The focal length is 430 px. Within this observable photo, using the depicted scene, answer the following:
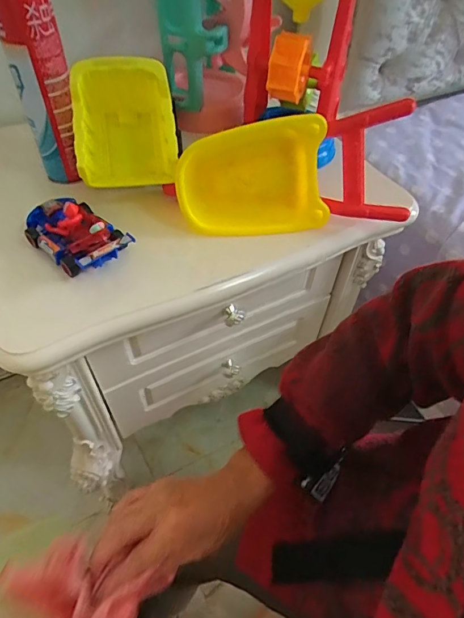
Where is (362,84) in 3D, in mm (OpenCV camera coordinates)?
(228, -391, 745)

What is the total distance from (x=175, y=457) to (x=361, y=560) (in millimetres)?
699

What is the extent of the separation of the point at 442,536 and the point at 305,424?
0.151m

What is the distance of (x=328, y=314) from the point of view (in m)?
0.768

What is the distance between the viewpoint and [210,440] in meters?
0.996

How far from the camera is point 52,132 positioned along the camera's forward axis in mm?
534

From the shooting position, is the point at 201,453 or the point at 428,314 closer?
the point at 428,314

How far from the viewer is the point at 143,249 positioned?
498 millimetres

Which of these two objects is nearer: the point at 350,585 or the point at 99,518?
the point at 350,585

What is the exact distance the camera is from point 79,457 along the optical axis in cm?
67.3

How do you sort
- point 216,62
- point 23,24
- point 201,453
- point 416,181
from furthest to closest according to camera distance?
point 201,453
point 416,181
point 216,62
point 23,24

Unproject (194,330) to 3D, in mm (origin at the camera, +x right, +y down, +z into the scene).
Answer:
(-54, 31, 616)

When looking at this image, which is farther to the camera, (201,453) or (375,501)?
(201,453)

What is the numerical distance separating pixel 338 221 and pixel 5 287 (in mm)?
400

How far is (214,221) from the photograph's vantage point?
0.530 meters

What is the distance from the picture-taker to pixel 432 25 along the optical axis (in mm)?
722

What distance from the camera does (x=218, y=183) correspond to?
529 millimetres

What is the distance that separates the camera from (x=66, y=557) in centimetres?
31.8

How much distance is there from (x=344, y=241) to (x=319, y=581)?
0.376 meters

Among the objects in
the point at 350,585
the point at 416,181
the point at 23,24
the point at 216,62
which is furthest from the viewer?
the point at 416,181

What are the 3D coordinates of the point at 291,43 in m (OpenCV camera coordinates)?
(0.073, -0.323, 0.520)

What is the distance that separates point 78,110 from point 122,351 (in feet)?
0.991

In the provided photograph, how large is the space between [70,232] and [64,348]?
0.459 feet
